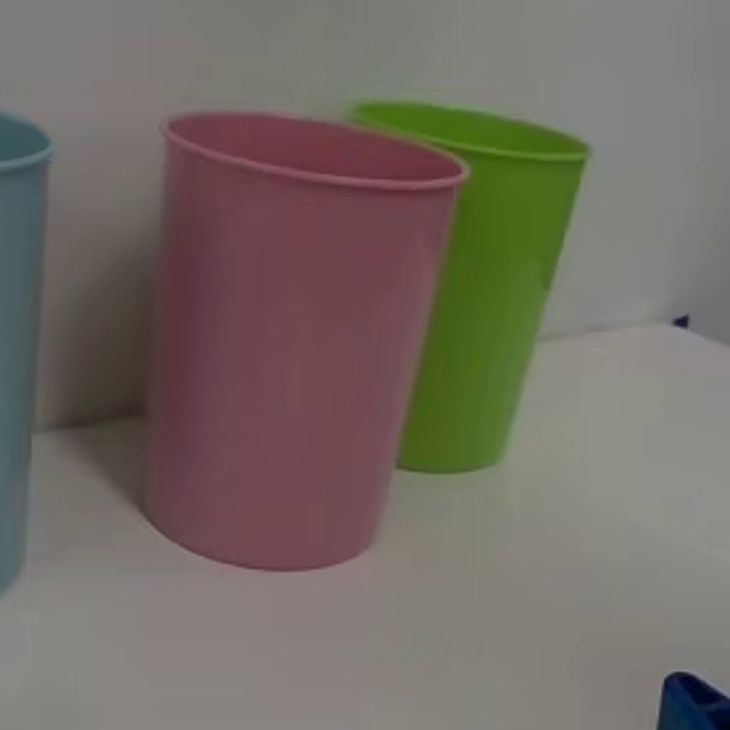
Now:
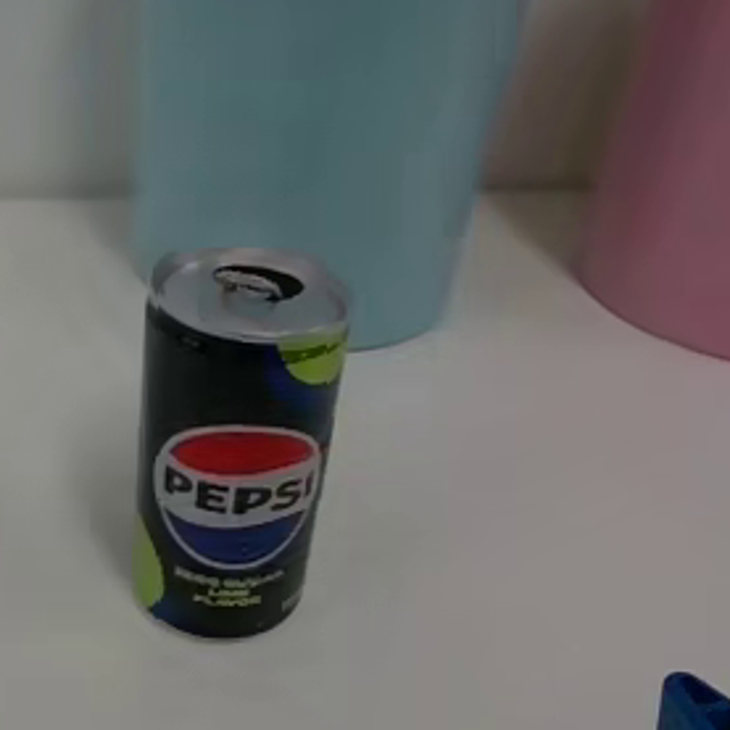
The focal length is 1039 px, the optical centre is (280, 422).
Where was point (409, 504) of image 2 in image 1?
out of view
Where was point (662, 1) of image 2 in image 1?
[164, 291]
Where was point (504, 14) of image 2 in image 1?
[17, 340]
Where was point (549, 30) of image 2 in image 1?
[95, 293]
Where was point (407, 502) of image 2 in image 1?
out of view
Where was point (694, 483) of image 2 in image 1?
[229, 699]
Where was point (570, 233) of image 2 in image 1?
[140, 461]
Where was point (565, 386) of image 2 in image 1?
[126, 623]
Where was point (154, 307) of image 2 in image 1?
out of view
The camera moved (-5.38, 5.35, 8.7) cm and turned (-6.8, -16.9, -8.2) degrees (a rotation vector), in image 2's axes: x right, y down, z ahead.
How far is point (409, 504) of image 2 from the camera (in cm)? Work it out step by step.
In image 1: out of view, so can't triangulate
Depth: about 36.7 cm
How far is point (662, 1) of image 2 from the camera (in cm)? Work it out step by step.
In image 1: (164, 291)
Lens distortion: small
Without the rotation = (164, 291) rotated by (6.8, 16.9, 8.2) degrees = (503, 167)
Shift in y = 167 - 1 = 166 px
Pixels from centre = 167 - 422 = -255 px
Depth = (focal length * move down - pixels from centre * move ahead) / shift = (1039 * 5.35 - (-255) * 8.7) / 166 = (5558.65 - (-2218.5)) / 166 = 7777.15 / 166 = 46.9 cm
